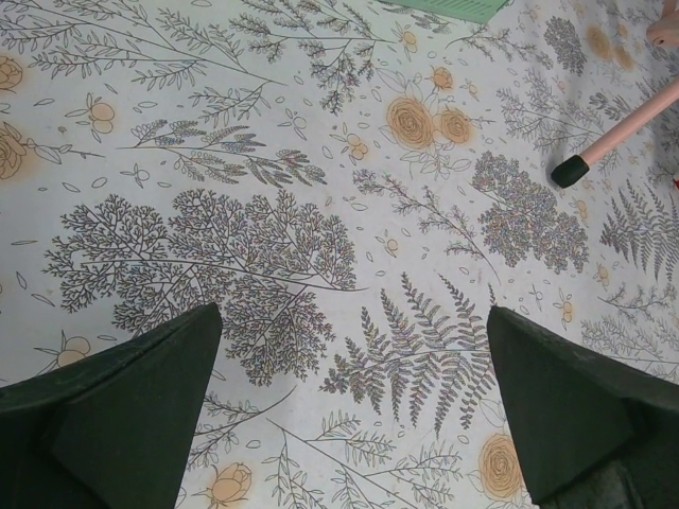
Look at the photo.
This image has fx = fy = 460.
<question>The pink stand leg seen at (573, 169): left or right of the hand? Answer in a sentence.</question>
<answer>I'd say right.</answer>
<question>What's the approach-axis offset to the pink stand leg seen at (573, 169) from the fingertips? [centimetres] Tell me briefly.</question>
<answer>Close to 21.0 centimetres.</answer>
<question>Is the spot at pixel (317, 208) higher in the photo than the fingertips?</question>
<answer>Yes.</answer>
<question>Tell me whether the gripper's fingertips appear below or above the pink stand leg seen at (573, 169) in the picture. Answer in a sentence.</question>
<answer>The gripper's fingertips appear below the pink stand leg seen at (573, 169) in the picture.</answer>
